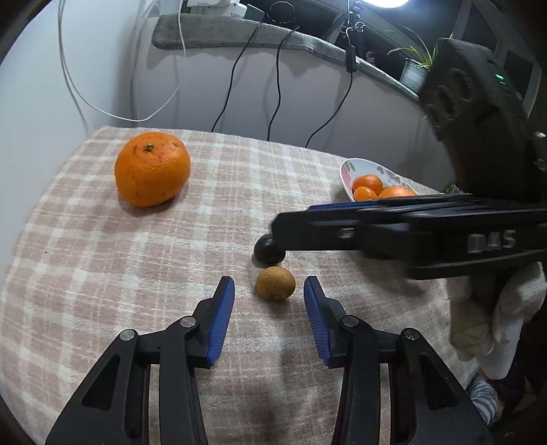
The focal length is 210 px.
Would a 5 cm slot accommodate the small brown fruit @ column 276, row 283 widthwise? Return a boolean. true
